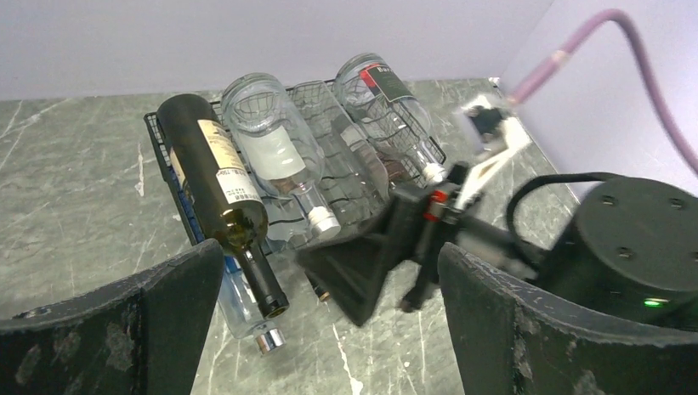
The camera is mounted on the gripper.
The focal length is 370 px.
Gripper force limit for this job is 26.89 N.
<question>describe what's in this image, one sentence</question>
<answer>Several bottles, mostly clear glass plus a dark one, lie in a black wire rack on a grey marbled surface, with a black robot arm and gripper reaching in from the right.</answer>
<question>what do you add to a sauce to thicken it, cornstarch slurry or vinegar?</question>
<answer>cornstarch slurry</answer>
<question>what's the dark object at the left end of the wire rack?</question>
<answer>a dark glass bottle</answer>
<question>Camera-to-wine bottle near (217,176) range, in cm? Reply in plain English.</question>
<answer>39.3 centimeters.</answer>
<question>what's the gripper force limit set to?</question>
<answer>The gripper force limit is 26.89 N.</answer>
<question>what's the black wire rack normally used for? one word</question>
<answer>storage</answer>
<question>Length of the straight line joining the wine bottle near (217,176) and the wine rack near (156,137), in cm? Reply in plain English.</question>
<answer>Close to 12.8 centimeters.</answer>
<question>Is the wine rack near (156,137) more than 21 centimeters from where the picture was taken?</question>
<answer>Yep</answer>
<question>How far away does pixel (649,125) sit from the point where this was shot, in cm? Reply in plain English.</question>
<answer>I'd say 69.8 centimeters.</answer>
